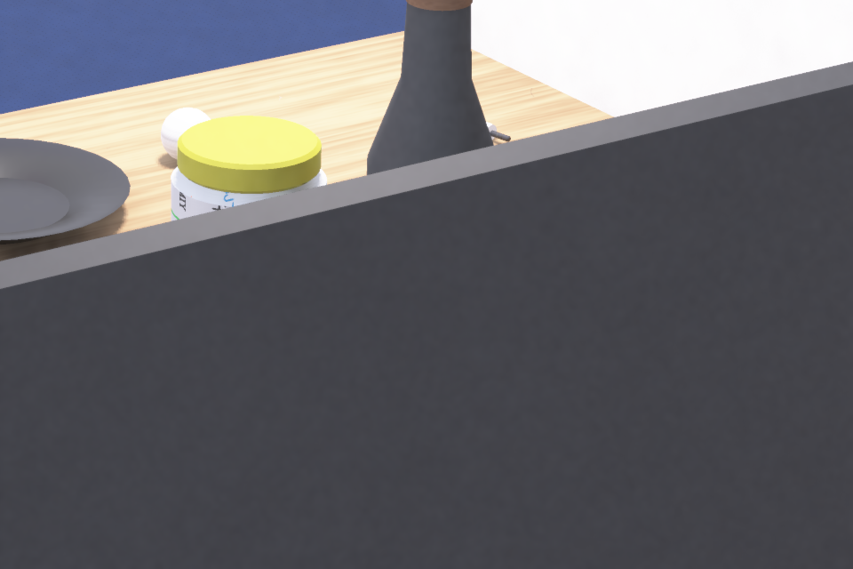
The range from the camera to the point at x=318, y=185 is 1.57 m.
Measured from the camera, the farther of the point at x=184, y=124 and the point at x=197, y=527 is the point at x=184, y=124.
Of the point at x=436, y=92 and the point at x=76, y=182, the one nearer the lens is the point at x=436, y=92.
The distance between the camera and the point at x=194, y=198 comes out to 1.56 m.
